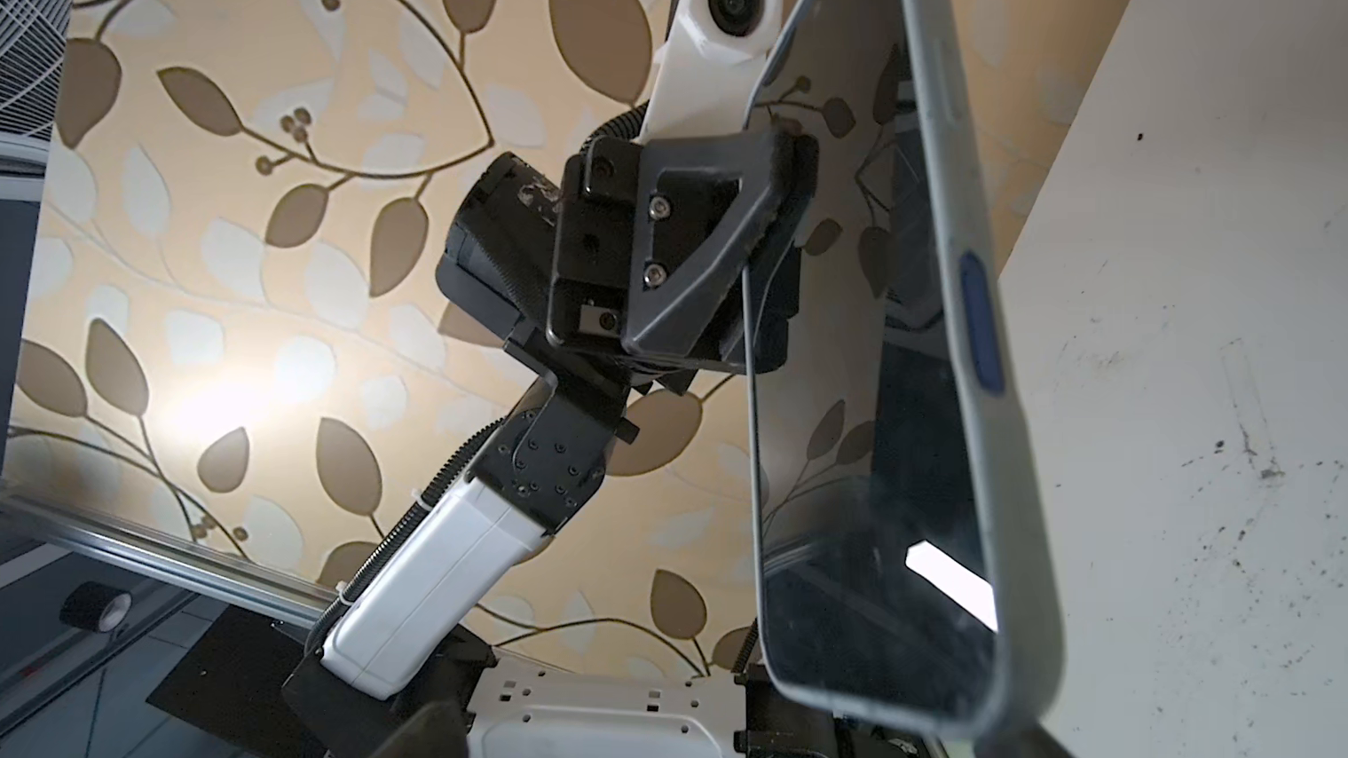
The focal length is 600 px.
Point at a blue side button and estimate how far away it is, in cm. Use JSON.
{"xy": [973, 275], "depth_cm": 9.1}
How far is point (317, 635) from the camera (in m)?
0.364
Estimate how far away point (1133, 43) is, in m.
0.526
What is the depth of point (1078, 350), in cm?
45.3
